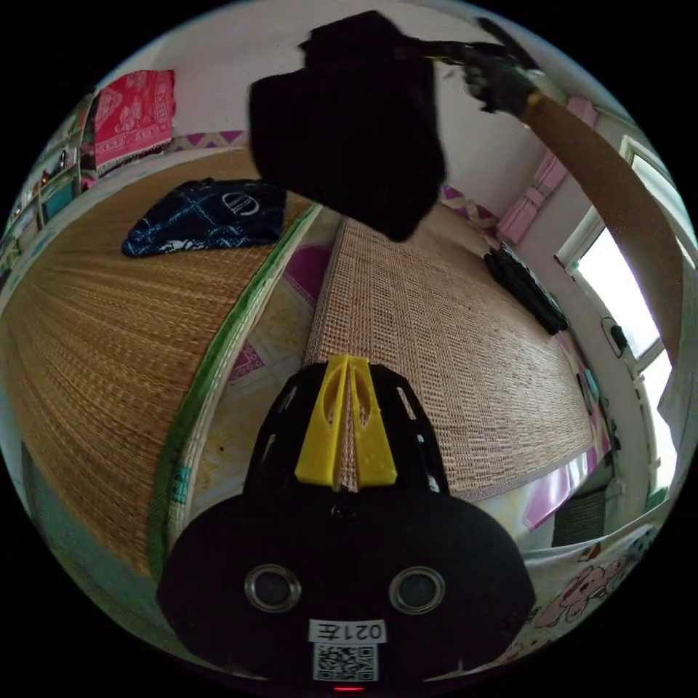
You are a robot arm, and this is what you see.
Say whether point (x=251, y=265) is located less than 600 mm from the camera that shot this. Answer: yes
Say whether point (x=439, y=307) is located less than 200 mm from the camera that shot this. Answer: no
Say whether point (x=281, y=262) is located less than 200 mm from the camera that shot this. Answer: no
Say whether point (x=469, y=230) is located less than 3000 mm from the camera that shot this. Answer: yes
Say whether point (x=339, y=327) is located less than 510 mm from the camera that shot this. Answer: yes
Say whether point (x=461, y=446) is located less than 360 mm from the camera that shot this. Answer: yes
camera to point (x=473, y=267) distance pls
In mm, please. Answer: 610 mm
